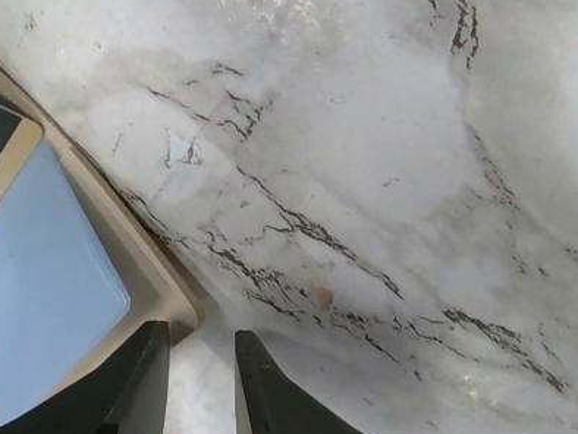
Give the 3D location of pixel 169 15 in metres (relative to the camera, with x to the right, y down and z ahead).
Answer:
(-0.027, -0.044, 0.129)

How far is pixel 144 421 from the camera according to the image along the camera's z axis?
0.113 meters

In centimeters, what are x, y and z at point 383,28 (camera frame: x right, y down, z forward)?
(1.8, -3.6, 11.7)

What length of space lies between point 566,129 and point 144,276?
0.339ft

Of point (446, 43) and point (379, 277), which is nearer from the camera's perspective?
point (446, 43)

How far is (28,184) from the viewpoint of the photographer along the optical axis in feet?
0.506

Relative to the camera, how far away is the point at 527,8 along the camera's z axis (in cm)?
10.9

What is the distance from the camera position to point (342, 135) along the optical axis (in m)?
0.127

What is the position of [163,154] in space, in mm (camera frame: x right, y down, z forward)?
(-31, -15, 142)

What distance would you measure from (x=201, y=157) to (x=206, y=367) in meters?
0.062

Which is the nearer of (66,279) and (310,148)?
(310,148)

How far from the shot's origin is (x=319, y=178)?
131mm

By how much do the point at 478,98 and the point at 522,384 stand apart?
0.065 meters

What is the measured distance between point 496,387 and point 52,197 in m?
0.123

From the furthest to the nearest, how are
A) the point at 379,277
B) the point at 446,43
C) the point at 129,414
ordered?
1. the point at 379,277
2. the point at 446,43
3. the point at 129,414

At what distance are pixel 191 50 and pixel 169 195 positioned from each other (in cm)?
3.6

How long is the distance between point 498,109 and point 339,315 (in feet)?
0.190

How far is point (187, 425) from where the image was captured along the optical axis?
0.564 ft

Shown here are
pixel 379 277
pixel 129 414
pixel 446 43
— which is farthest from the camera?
pixel 379 277

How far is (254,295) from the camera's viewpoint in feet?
0.484

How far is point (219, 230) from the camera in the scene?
144mm

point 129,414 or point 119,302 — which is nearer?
point 129,414

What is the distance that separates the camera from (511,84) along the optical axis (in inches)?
4.49
